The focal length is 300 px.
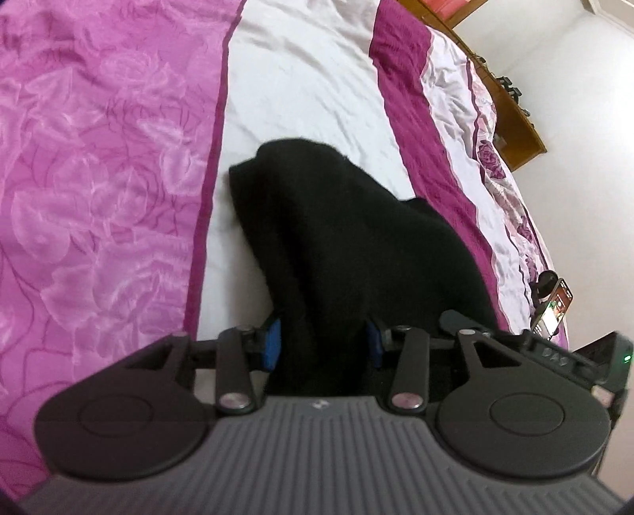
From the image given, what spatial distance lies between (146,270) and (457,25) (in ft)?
10.227

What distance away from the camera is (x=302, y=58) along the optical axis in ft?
1.253

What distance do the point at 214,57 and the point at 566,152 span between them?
2.477m

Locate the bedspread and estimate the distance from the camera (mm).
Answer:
(301, 79), 358 mm

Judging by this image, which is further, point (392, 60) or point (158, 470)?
point (392, 60)

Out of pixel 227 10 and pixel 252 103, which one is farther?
pixel 227 10

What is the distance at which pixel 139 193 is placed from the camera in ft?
0.518

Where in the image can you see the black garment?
[357, 246]

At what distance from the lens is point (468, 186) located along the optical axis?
1.854 feet

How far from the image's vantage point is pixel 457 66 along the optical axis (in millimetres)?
729

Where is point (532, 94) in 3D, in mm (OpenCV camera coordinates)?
(1911, -1353, 1897)

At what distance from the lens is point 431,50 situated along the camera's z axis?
0.626 metres

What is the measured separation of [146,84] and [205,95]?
59 millimetres

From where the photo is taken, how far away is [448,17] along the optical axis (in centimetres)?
192.0

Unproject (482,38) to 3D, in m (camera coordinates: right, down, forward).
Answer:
(1.548, -1.990, 2.005)

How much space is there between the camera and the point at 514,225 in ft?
2.367

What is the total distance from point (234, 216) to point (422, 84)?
0.641 metres

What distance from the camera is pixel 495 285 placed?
0.442 m

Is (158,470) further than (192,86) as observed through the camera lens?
No
